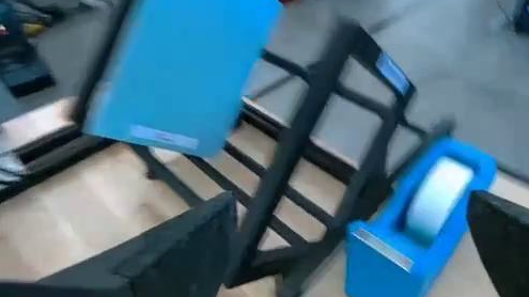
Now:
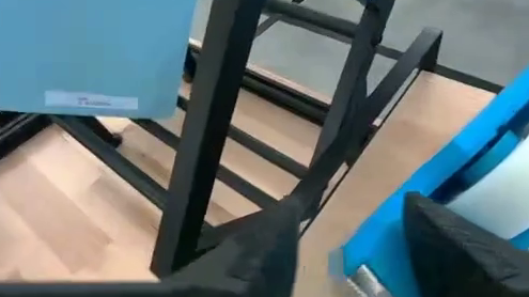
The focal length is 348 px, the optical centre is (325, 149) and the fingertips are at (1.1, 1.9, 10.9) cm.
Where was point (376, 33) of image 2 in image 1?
[401, 115]
